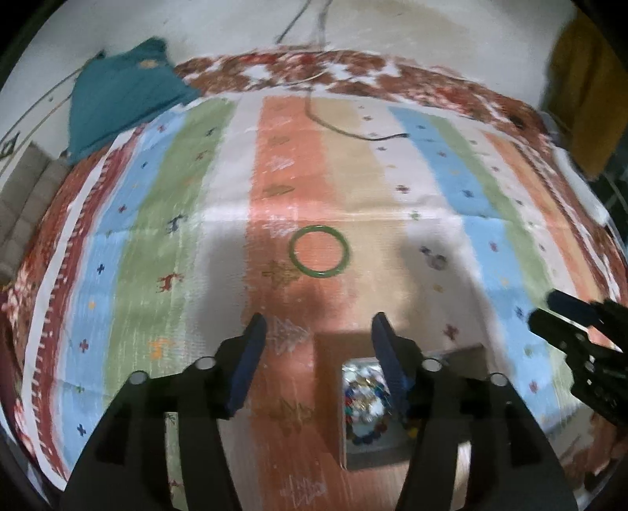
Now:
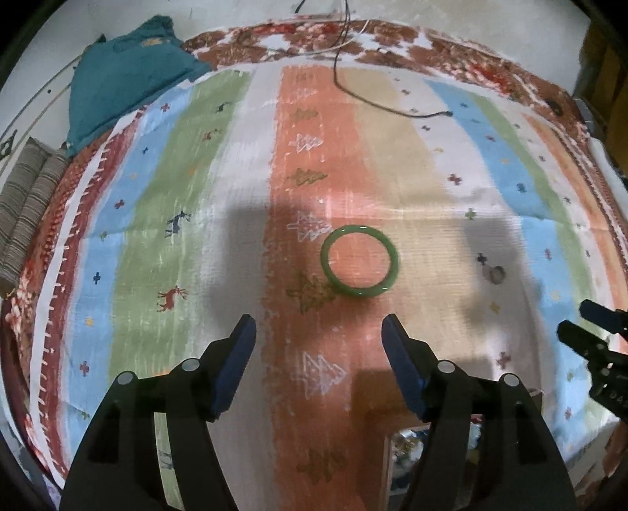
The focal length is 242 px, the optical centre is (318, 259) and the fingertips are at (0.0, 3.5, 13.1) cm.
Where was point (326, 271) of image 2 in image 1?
[292, 258]
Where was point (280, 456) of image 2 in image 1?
[255, 405]
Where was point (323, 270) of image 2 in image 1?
[290, 258]
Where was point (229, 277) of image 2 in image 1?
[218, 263]
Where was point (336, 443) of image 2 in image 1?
[303, 395]
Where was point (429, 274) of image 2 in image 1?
[377, 262]
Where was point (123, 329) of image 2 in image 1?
[124, 309]
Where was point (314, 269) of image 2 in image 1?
[283, 257]
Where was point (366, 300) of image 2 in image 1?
[324, 279]
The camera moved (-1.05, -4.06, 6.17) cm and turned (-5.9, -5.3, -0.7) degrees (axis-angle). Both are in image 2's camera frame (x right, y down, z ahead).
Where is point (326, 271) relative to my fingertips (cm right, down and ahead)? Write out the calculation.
In image 1: (292, 258)
Lens distortion: small
Corrected for the turn = (292, 258) rotated by (5.9, 5.3, 0.7) degrees = (315, 233)
Shift in y = 233 - 271 = -38 px
Pixels from centre = 233 - 259 = -26 px
Depth = (focal length * move down - pixels from centre * move ahead) / shift = (242 * (-4.06) - (-26) * 6.17) / (-38) = (-982.52 - (-160.42)) / (-38) = -822.1 / (-38) = 21.6 cm
Right of the camera = (x - centre x) * depth / focal length = (326 - 318) * 21.6 / 242 = 0.7 cm
Down from the camera = (y - centre y) * depth / focal length = (271 - 259) * 21.6 / 242 = 1.1 cm
From the fingertips = (right, down, depth) - fingertips = (0.7, 1.1, 21.6) - (0.0, 3.5, 13.1) = (0.7, -2.4, 8.5) cm
Would the fingertips close on that exact spot? no
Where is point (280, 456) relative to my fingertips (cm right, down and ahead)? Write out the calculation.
In image 1: (255, 405)
Lens distortion: too large to triangulate
Depth ~ 14.1 cm
Right of the camera ~ -2.9 cm
Down from the camera ~ 15.4 cm
From the fingertips = (right, down, depth) - fingertips = (-2.9, 15.4, 14.1) - (0.0, 3.5, 13.1) = (-2.9, 11.9, 1.0) cm
Would the fingertips close on that exact spot? no
